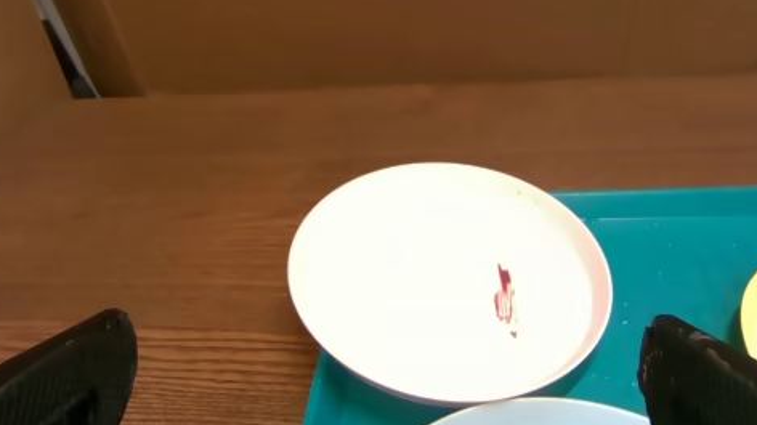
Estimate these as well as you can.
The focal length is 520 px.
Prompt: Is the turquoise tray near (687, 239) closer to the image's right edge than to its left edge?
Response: Yes.

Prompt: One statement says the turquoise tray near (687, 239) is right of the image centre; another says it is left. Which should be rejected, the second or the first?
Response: The second.

